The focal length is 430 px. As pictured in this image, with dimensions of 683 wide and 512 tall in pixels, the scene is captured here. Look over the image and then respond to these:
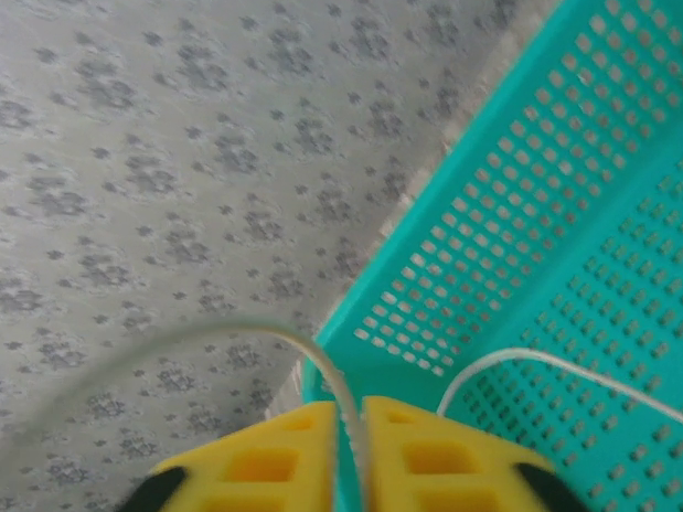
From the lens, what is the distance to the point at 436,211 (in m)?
0.253

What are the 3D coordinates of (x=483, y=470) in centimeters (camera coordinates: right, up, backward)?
(2.1, -3.2, -6.3)

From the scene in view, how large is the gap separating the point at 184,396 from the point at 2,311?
0.226m

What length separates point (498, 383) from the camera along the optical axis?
0.931 feet

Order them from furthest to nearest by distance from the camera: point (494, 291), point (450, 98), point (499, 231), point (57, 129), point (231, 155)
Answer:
point (450, 98) > point (231, 155) > point (57, 129) > point (494, 291) > point (499, 231)

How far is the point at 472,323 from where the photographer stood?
0.980 feet

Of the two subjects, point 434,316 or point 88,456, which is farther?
point 88,456

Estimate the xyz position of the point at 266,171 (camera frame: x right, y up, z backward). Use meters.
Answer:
(-0.081, 0.092, -0.469)

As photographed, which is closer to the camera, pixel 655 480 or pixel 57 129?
pixel 655 480

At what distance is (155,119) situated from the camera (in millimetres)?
409

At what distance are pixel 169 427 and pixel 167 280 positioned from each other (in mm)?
221

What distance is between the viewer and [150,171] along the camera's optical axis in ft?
1.401

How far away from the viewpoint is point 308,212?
508 millimetres

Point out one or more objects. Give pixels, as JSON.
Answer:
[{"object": "cream cable", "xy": [322, 365]}]

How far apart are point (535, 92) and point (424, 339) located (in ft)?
0.545

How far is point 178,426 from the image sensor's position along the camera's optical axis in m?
0.575

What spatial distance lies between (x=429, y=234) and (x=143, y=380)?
1.411 ft

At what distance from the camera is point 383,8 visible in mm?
439
